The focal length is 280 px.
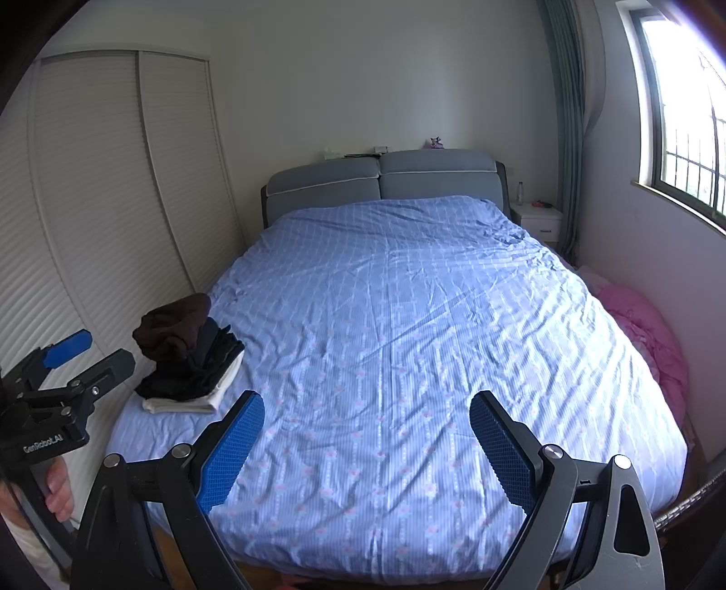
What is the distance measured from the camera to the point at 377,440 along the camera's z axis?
21.90 inches

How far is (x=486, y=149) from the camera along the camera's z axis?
192.6cm

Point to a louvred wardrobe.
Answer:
[105, 204]

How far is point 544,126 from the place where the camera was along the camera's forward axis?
65.82 inches

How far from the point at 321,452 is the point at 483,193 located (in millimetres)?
1961

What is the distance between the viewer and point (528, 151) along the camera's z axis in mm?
1853

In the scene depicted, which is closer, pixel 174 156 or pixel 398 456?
pixel 398 456

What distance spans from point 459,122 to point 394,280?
5.747 ft

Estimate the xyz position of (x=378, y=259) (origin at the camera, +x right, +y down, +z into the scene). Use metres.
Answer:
(0.061, -0.230, 1.244)

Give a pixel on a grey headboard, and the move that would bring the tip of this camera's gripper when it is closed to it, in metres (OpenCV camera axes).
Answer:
[381,182], offset (0.122, -0.985, 1.781)

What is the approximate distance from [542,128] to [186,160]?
296.8 centimetres

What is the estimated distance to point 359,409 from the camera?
0.63m

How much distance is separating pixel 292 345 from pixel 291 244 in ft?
2.97

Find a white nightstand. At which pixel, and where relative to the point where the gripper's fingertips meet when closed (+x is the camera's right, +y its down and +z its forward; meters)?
[540,220], offset (1.449, -0.781, 1.770)

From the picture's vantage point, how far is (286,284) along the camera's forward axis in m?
1.17

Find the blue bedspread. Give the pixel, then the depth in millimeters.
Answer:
(409, 318), 884 millimeters

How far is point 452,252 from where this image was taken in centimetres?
124.0

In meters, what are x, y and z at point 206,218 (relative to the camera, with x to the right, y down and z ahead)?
(-1.317, -0.772, 1.968)

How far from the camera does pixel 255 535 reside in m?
0.39

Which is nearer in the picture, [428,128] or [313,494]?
[313,494]

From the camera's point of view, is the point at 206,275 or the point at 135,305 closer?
the point at 135,305
